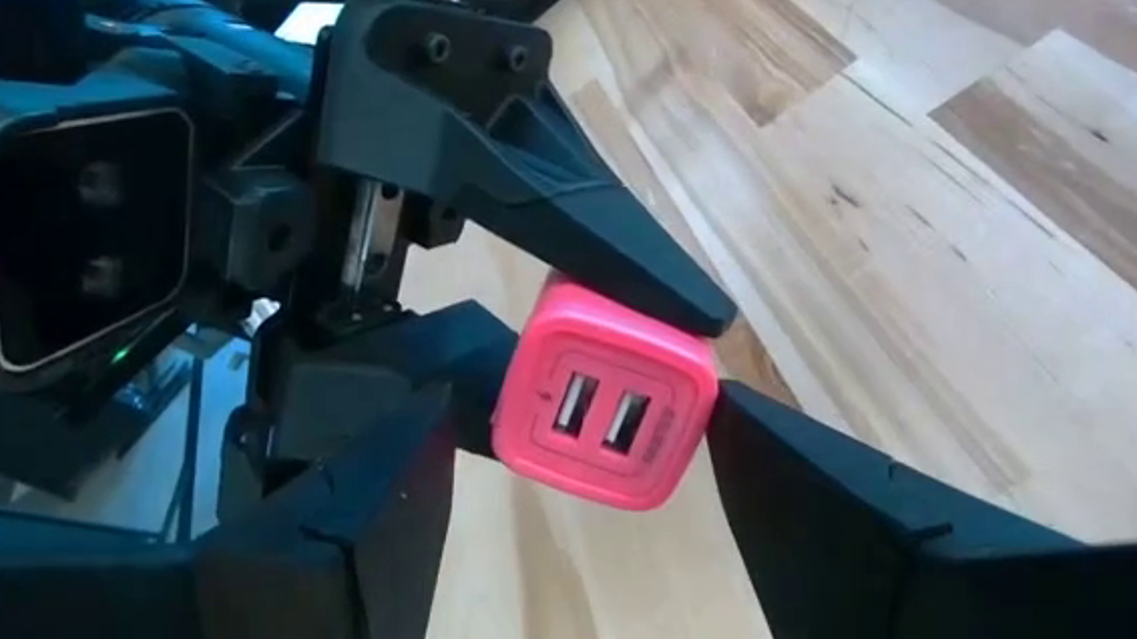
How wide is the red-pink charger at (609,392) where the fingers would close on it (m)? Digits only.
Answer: 0.032
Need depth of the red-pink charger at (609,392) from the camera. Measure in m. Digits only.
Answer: 0.105
